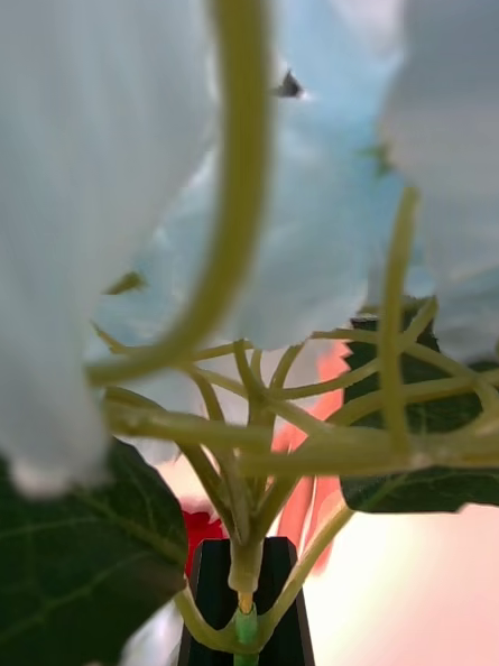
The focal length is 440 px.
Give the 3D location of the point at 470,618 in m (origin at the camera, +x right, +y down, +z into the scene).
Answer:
(0.172, 0.223, 0.345)

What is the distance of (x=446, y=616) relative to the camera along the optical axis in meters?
0.350

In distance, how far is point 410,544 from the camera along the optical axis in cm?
38.8

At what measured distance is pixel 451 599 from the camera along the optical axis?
1.168 ft

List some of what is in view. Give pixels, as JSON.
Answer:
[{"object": "blue flower", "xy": [311, 220]}]

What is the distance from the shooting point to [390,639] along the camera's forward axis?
349 millimetres

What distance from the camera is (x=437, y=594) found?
0.360 meters

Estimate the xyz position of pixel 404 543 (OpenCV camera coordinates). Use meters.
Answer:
(0.136, 0.186, 0.390)

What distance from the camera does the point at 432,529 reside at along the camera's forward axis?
39.1cm

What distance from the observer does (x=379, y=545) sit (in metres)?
0.394

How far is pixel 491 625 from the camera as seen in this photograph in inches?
13.36
